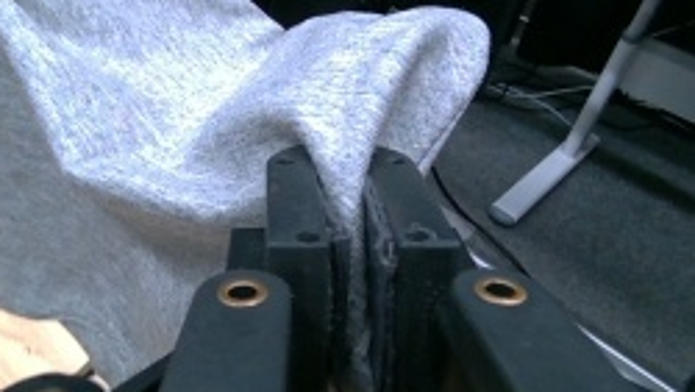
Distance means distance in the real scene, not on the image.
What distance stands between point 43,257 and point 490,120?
5.503 ft

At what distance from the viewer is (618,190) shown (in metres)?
1.65

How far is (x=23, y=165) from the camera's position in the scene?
183 mm

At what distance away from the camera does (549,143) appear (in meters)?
1.75

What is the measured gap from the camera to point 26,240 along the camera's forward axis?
19.2 centimetres

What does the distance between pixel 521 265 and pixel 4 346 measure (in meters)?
1.18

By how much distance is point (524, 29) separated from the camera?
1.96 metres

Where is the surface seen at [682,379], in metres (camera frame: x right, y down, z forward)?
(0.645, 0.353, 1.268)

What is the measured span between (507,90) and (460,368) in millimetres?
1903

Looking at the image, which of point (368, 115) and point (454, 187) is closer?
point (368, 115)

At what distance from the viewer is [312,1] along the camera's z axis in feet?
5.11

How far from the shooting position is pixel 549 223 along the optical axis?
1512mm

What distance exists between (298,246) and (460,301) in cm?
2.1

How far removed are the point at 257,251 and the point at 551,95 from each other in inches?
75.81

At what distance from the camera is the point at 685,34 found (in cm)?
155.3

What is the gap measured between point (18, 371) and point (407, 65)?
362mm

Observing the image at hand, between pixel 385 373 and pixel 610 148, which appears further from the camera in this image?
pixel 610 148

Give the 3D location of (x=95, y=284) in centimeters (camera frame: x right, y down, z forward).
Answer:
(-7.7, 2.7, 18.1)

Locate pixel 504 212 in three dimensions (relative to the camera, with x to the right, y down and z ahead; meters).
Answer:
(0.365, 0.036, 1.472)

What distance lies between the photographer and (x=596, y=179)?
65.65 inches

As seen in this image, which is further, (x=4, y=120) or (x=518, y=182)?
(x=518, y=182)

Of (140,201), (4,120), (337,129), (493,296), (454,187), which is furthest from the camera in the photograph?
(454,187)

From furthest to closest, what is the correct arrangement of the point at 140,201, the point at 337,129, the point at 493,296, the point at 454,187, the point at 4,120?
the point at 454,187, the point at 4,120, the point at 140,201, the point at 337,129, the point at 493,296
